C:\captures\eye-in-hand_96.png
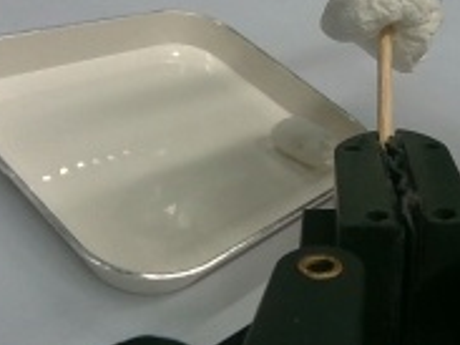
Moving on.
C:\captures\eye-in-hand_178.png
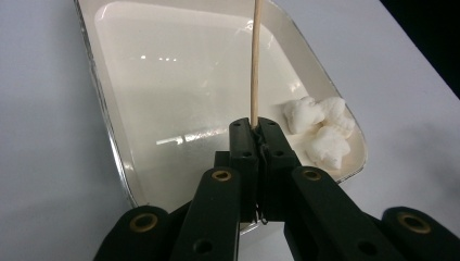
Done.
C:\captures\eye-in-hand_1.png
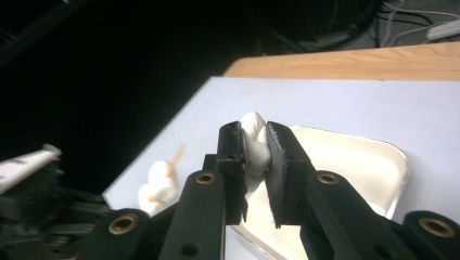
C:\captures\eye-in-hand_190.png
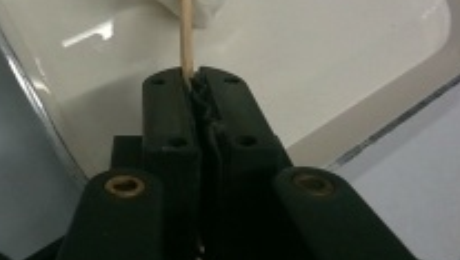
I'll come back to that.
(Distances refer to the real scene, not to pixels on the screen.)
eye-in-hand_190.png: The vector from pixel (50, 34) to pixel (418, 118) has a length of 10.9 cm.
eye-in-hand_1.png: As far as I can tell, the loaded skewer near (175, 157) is 45.0 cm from the camera.
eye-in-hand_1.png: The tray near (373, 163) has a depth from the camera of 23.7 cm.
